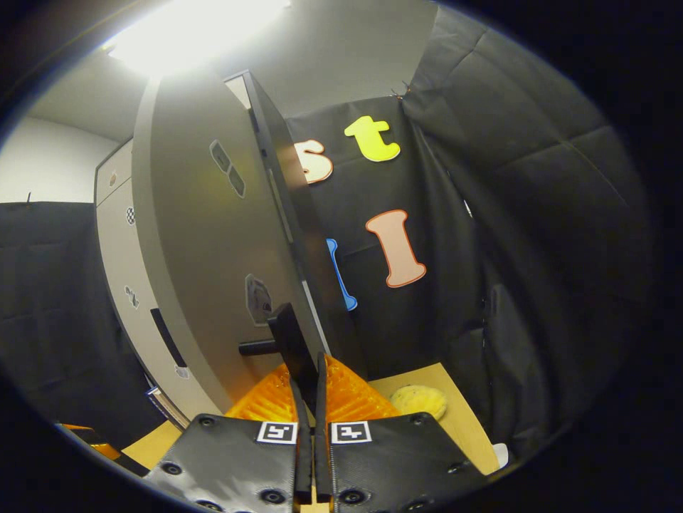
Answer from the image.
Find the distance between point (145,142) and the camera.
80 millimeters.
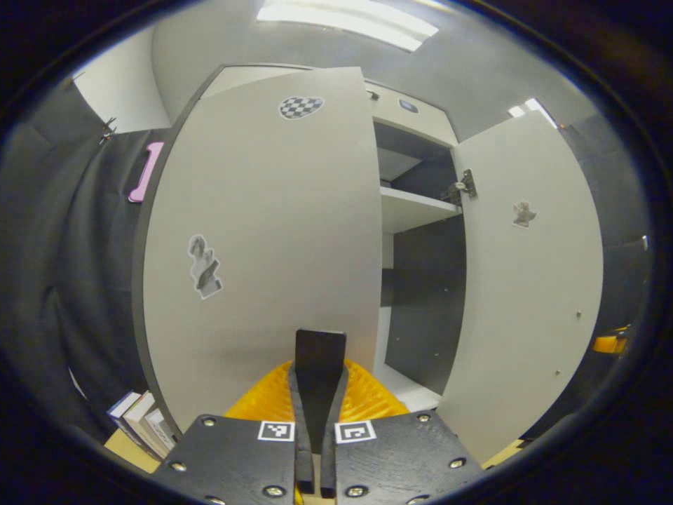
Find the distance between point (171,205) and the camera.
185 millimeters.
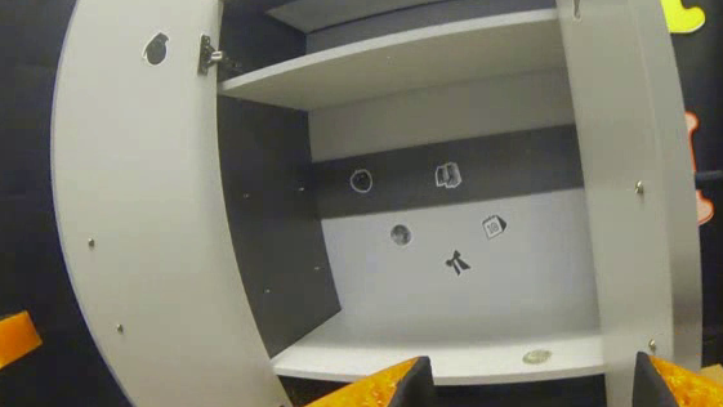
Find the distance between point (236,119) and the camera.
610 millimeters.
